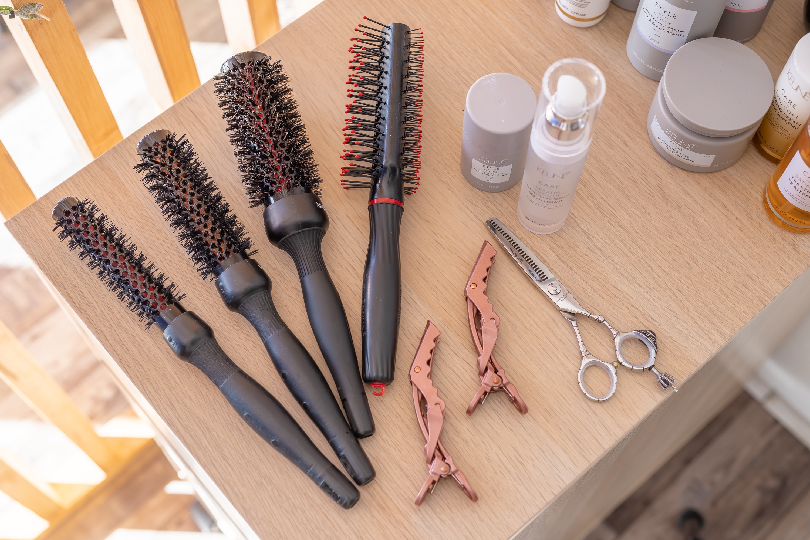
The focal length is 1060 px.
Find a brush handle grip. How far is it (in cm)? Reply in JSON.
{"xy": [330, 325], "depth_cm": 67.2}
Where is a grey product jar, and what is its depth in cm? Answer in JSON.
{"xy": [709, 104], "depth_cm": 69.6}
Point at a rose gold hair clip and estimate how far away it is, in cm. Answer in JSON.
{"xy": [432, 418], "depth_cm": 66.3}
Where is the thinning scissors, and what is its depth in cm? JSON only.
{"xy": [574, 310], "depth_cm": 69.7}
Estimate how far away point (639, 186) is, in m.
0.74
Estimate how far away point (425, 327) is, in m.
0.70
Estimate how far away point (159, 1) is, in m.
0.82
